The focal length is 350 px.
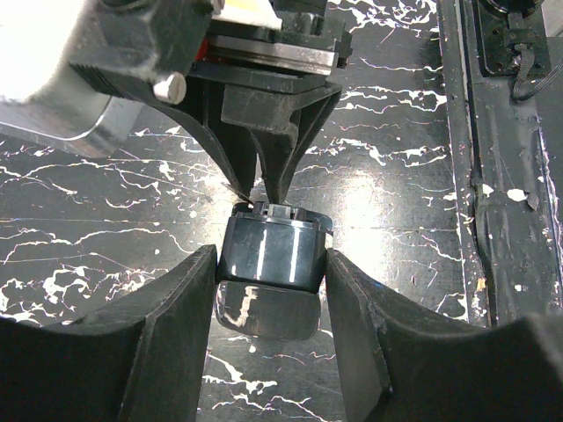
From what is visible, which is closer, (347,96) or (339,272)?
(339,272)

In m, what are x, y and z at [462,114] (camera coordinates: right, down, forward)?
(0.196, -0.104, 0.358)

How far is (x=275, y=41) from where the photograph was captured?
10.2 centimetres

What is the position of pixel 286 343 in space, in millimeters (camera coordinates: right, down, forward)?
(10, 116, 307)

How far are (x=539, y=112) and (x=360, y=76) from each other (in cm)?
19.0

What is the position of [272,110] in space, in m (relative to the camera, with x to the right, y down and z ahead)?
(-0.001, -0.032, 0.106)

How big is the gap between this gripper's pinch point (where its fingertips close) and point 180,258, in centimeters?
19.7

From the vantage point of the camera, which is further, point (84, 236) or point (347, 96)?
point (347, 96)

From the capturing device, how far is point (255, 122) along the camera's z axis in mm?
109

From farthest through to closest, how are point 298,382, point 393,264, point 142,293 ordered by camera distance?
point 393,264 > point 142,293 > point 298,382

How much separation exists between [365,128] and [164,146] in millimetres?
206

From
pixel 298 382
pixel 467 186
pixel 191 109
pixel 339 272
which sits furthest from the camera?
pixel 467 186

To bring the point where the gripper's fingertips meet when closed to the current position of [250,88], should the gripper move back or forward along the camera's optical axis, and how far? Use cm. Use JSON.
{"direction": "back", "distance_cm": 4.5}

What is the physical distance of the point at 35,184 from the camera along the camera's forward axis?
1.117ft

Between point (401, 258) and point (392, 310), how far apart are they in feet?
0.861

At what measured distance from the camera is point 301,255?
12.7cm

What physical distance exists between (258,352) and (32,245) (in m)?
0.238

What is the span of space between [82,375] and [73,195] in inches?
14.11

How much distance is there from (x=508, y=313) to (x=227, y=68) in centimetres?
34.4

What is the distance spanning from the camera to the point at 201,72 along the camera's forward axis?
10.7cm

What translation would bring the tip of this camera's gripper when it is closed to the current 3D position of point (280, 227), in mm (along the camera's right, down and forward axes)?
(4, -13, -20)

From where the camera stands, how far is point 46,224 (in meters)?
0.332

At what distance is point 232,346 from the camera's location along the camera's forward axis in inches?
2.52

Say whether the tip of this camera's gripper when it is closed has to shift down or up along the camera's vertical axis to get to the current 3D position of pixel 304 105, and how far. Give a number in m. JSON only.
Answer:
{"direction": "up", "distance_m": 0.056}

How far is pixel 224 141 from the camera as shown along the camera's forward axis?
6.69 inches

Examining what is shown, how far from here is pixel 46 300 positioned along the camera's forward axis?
0.317 metres

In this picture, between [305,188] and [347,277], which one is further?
[305,188]
